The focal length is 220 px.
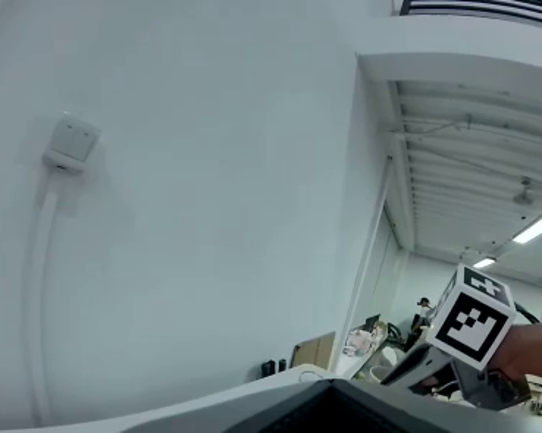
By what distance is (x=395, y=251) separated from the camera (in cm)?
412.1

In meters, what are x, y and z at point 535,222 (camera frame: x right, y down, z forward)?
(2.636, -0.154, 1.299)

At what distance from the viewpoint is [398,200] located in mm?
2686

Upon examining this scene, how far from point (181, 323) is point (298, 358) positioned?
84.5 centimetres

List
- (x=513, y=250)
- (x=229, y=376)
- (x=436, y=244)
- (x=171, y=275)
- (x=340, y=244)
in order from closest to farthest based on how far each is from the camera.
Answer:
(x=171, y=275)
(x=229, y=376)
(x=340, y=244)
(x=513, y=250)
(x=436, y=244)

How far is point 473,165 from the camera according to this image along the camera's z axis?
5.513 ft

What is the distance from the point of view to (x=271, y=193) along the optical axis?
826 mm

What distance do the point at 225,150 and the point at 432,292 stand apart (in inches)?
213.18

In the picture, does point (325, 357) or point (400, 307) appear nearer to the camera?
point (325, 357)

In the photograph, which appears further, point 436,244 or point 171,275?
point 436,244

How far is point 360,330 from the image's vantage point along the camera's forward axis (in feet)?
9.15

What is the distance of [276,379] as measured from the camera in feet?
2.08

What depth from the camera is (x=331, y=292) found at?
137.1cm

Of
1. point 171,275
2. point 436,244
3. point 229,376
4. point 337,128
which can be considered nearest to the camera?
point 171,275

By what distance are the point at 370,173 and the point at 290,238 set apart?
1079 mm

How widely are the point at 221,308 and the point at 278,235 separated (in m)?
0.35

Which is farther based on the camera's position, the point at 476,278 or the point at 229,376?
the point at 229,376

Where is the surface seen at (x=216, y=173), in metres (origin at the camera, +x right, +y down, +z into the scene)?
(-0.151, -0.119, 0.649)

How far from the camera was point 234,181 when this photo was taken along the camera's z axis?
0.70 metres

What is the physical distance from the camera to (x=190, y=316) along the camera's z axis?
0.61 metres

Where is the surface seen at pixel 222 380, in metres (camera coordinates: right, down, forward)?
(-0.212, 0.577, 0.684)

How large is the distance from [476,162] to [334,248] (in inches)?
70.82

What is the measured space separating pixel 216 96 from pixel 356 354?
3350 mm
